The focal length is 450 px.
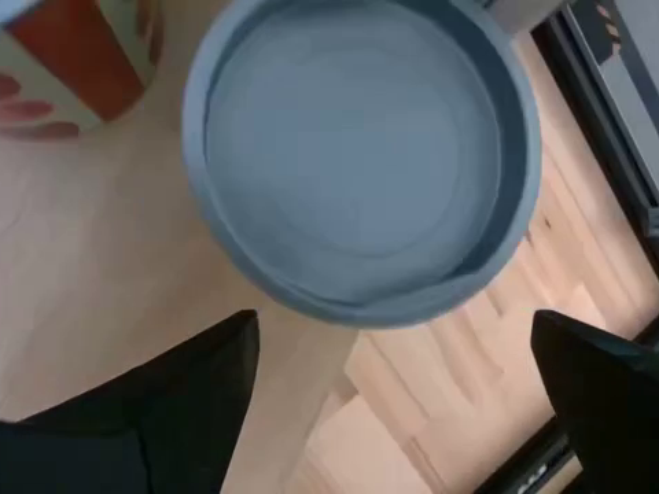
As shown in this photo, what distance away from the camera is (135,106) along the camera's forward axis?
12.4cm

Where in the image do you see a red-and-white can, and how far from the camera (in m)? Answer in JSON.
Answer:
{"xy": [48, 69], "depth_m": 0.083}

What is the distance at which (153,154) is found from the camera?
125 millimetres

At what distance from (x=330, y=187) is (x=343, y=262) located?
0.047 feet

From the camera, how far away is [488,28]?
81 mm

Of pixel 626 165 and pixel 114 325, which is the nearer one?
pixel 114 325

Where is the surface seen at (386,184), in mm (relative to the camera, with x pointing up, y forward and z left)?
(12, 86, -11)

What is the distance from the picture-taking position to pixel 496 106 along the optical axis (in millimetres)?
87

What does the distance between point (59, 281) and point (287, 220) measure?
75 millimetres

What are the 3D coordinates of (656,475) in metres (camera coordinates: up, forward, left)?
(-0.036, 0.065, -0.051)

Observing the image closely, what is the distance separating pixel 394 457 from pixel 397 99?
0.278 meters

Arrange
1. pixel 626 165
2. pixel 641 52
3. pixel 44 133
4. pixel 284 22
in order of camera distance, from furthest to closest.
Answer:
pixel 641 52 → pixel 626 165 → pixel 44 133 → pixel 284 22

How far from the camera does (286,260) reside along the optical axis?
8.1 cm

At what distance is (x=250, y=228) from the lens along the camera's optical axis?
8.0 cm

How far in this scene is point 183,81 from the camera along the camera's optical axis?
0.126 meters

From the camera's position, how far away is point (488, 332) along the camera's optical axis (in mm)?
315

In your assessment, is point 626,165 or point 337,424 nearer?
point 337,424

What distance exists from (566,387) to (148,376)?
0.263 ft
